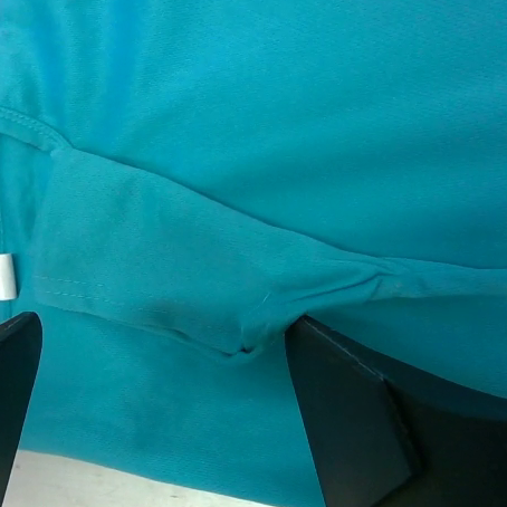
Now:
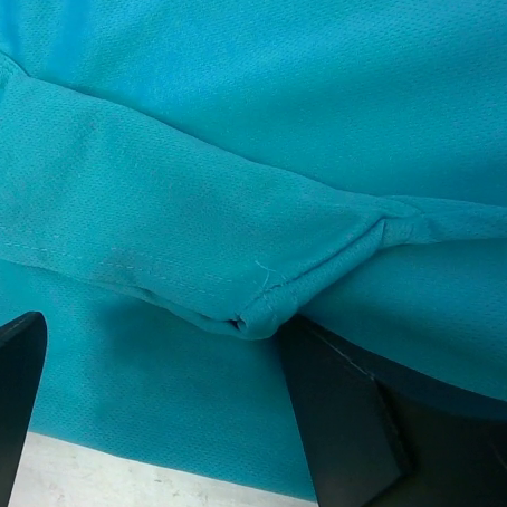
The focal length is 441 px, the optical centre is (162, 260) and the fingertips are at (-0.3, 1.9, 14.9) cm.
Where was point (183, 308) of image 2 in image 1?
[209, 347]
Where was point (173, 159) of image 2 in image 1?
[201, 221]
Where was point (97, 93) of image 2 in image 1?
[134, 163]
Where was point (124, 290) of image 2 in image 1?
[159, 332]
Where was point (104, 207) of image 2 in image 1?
[141, 260]
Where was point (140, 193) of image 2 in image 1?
[172, 249]
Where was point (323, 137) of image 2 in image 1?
[328, 205]
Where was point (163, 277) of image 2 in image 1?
[192, 321]
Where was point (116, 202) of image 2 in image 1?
[152, 256]
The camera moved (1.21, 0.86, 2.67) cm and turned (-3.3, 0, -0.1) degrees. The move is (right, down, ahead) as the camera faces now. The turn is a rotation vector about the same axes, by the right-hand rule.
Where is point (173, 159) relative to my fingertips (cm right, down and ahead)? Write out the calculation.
Match in image 1: (201, 221)
Lens distortion: small
With the camera's turn undone = (201, 221) rotated by (3.3, 0, 0.1) degrees = (201, 195)
Disparity in y = 195 − 159 = 36 px
Pixels from centre = 195 − 260 = -65 px
Depth = (focal length × move down − pixels from centre × move ahead) ÷ disparity = (441 × 0.86 − (-65) × 2.67) ÷ 36 = (379.26 − (-173.55)) ÷ 36 = 552.81 ÷ 36 = 15.4 cm
Right of the camera = (x − centre x) × depth ÷ focal length = (173 − 162) × 15.4 ÷ 441 = 0.4 cm
Down from the camera = (y − centre y) × depth ÷ focal length = (159 − 260) × 15.4 ÷ 441 = -3.5 cm
From the fingertips = (right, down, depth) − fingertips = (0.4, -3.5, 15.4) − (-0.3, 1.9, 14.9) = (0.7, -5.4, 0.5) cm
Between the fingers? no
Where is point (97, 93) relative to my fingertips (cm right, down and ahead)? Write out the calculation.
Match in image 1: (134, 163)
Lens distortion: small
With the camera's turn undone = (134, 163) rotated by (3.3, 0, 0.1) degrees = (134, 136)
Disparity in y = 136 − 93 = 43 px
Pixels from centre = 136 − 260 = -124 px
Depth = (focal length × move down − pixels from centre × move ahead) ÷ disparity = (441 × 0.86 − (-124) × 2.67) ÷ 43 = (379.26 − (-331.08)) ÷ 43 = 710.34 ÷ 43 = 16.5 cm
Right of the camera = (x − centre x) × depth ÷ focal length = (97 − 162) × 16.5 ÷ 441 = -2.4 cm
Down from the camera = (y − centre y) × depth ÷ focal length = (93 − 260) × 16.5 ÷ 441 = -6.2 cm
From the fingertips = (right, down, depth) − fingertips = (-2.4, -6.2, 16.5) − (-0.3, 1.9, 14.9) = (-2.1, -8.1, 1.6) cm
Between the fingers? no
